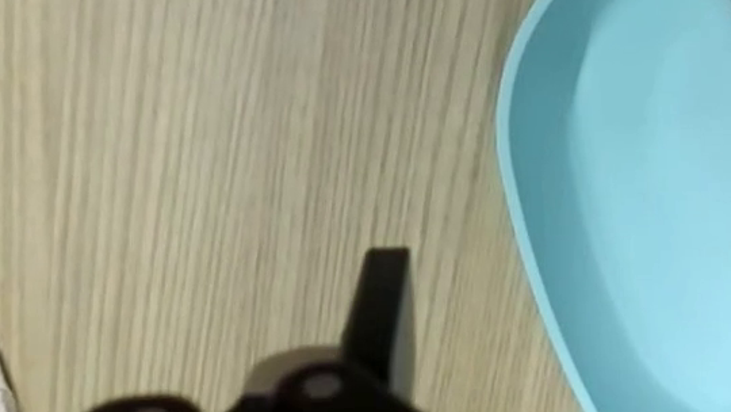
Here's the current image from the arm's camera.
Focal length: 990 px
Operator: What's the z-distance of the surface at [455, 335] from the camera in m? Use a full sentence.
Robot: The distance from the camera to the surface at [455, 335] is 0.328 m.
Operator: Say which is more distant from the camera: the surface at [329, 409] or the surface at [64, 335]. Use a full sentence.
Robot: In terms of distance to the camera, between the surface at [329, 409] and the surface at [64, 335] the larger belongs to the surface at [64, 335].
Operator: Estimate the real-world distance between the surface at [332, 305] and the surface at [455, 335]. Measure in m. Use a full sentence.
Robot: The estimated distance from the surface at [455, 335] to the surface at [332, 305] is 0.043 m.
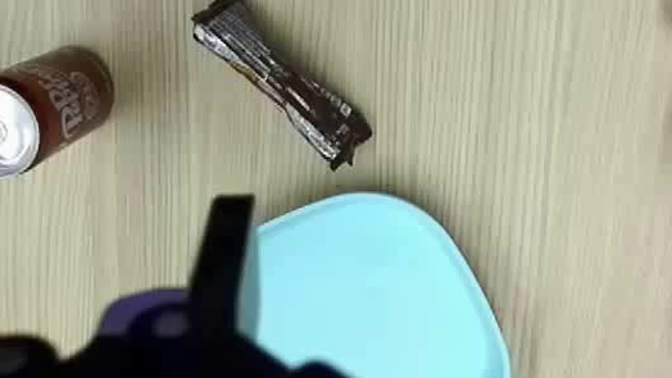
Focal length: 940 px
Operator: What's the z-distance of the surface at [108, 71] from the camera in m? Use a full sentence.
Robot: The distance from the camera to the surface at [108, 71] is 0.593 m.
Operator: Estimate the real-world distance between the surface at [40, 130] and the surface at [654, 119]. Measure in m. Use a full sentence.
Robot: The estimated distance from the surface at [654, 119] to the surface at [40, 130] is 0.350 m.
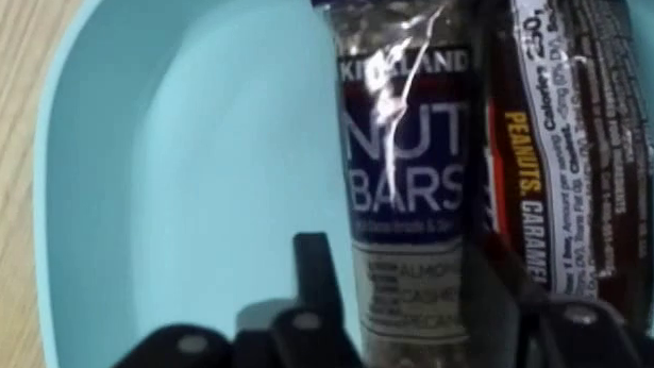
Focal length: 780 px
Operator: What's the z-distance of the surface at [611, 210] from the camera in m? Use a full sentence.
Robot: The distance from the camera to the surface at [611, 210] is 0.165 m.
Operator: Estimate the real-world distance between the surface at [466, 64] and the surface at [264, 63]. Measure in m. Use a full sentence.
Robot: The estimated distance from the surface at [264, 63] to the surface at [466, 64] is 0.059 m.
